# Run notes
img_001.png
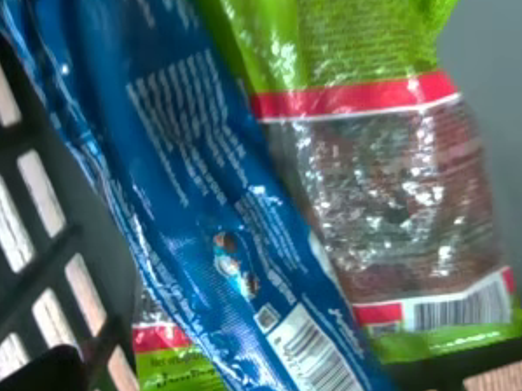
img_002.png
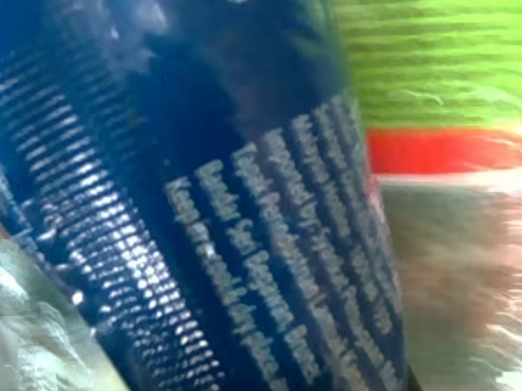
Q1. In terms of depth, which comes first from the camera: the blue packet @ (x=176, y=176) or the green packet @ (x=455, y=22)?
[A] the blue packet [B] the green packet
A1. [A]

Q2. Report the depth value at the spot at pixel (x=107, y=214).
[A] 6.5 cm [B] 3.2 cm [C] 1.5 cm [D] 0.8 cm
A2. [A]

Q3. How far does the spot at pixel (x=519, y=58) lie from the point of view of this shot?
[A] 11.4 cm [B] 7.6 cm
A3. [A]

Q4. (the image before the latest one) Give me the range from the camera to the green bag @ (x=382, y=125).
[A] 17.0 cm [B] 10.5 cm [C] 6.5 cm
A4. [A]

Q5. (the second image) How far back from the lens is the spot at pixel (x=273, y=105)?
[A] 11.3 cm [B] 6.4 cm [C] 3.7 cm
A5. [B]

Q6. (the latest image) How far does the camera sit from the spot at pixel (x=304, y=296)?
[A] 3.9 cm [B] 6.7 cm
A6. [B]

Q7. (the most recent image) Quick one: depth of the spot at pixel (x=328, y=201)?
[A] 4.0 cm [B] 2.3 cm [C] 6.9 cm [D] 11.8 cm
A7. [C]

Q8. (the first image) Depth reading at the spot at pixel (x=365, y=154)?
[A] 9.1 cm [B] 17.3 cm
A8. [B]

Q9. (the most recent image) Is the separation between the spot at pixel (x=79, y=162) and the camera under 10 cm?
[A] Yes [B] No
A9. [A]

